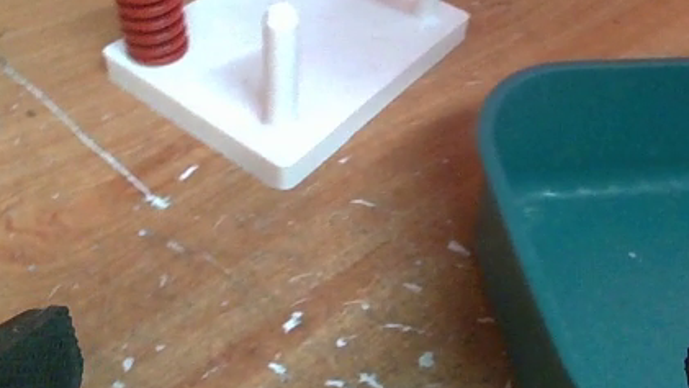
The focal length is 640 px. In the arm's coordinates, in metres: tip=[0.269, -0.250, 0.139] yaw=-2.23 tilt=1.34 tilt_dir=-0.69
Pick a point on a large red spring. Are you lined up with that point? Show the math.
Large red spring: pixel (149, 2)
Where the gripper would land if lowered straight down: below the image
Error right in the image ≈ -0.096 m
Error up in the image ≈ 0.194 m
Image right, in the arm's axes = (cos(yaw), sin(yaw)) = (cos(-2.23), sin(-2.23)) = (-0.612, -0.790)
Image up, in the arm's axes = (-sin(yaw), cos(yaw)) = (0.790, -0.612)
Move = error right · image right + error up · image up = -0.096 · (-0.612, -0.790) + 0.194 · (0.790, -0.612) = (0.212, -0.043) m
Target = tip + move = (0.269, -0.250) + (0.212, -0.043) = (0.481, -0.293) m
Length of the move = √(0.212² + (-0.043)²) = 0.216 m
Lined up (within 0.02 m)? 0.216 ≥ 0.02, so no
